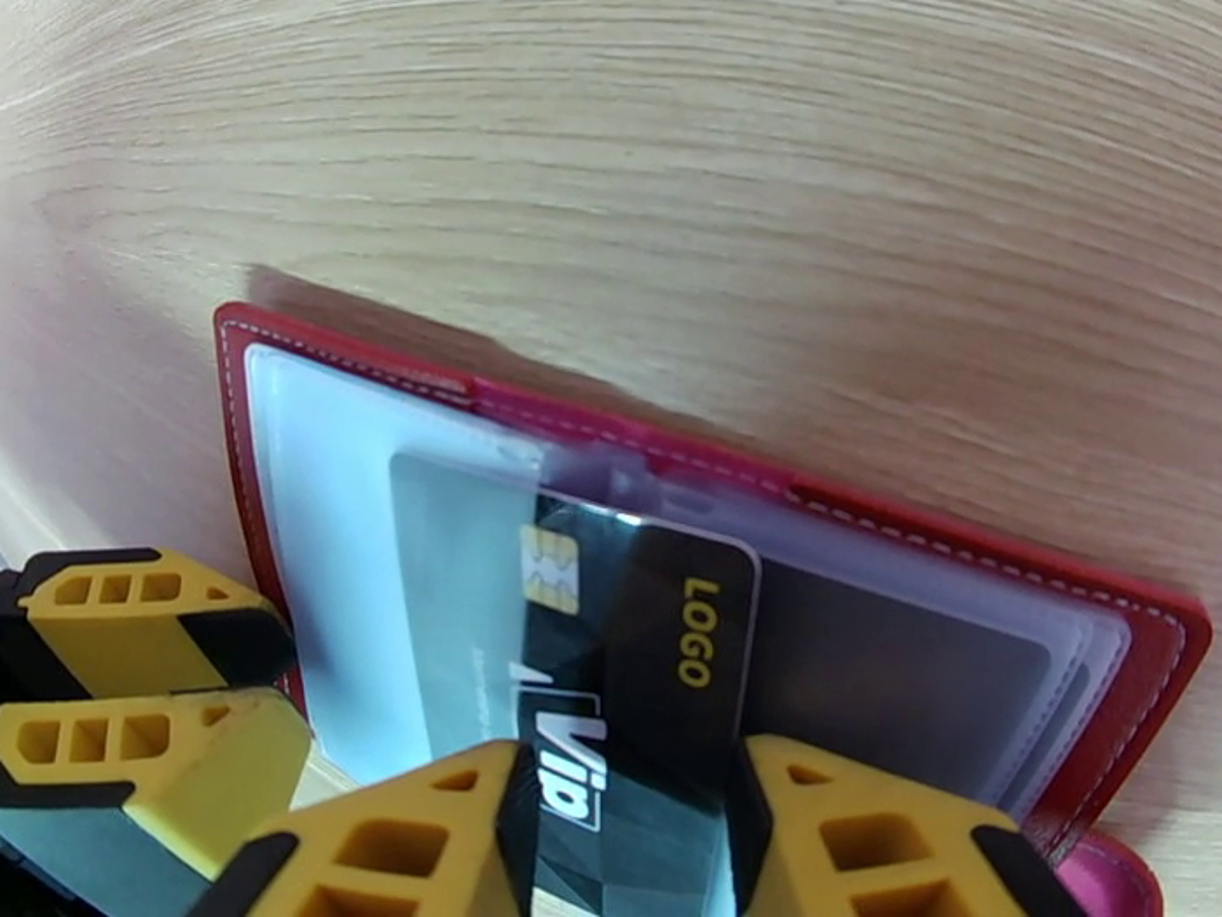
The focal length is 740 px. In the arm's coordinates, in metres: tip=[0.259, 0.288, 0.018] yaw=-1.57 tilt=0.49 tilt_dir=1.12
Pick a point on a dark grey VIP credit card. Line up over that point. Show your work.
Dark grey VIP credit card: pixel (592, 620)
Where the gripper would land: (653, 756)
Error right in the picture ≈ -0.008 m
Error up in the picture ≈ 0.020 m
Picture right, in the arm's axes = (cos(yaw), sin(yaw)) = (cos(-1.57), sin(-1.57)) = (0.001, -1.000)
Picture up, in the arm's axes = (-sin(yaw), cos(yaw)) = (1.000, 0.001)
Move = error right × picture right + error up × picture up = -0.008 × (0.001, -1.000) + 0.020 × (1.000, 0.001) = (0.020, 0.008) m
New position = tip + move = (0.259, 0.288) + (0.020, 0.008) = (0.279, 0.296) m
Length of the move = √(0.020² + 0.008²) = 0.022 m
Lined up to begin with (within 0.02 m)? 0.022 ≥ 0.02, so no
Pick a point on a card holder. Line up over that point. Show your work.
Card holder: pixel (1091, 648)
Where the gripper would land: (653, 756)
Error right in the picture ≈ 0.053 m
Error up in the picture ≈ 0.026 m
Picture right, in the arm's axes = (cos(yaw), sin(yaw)) = (cos(-1.57), sin(-1.57)) = (0.001, -1.000)
Picture up, in the arm's axes = (-sin(yaw), cos(yaw)) = (1.000, 0.001)
Move = error right × picture right + error up × picture up = 0.053 × (0.001, -1.000) + 0.026 × (1.000, 0.001) = (0.026, -0.053) m
New position = tip + move = (0.259, 0.288) + (0.026, -0.053) = (0.285, 0.235) m
Length of the move = √(0.026² + (-0.053)²) = 0.059 m
Lined up to begin with (within 0.02 m)? 0.059 ≥ 0.02, so no
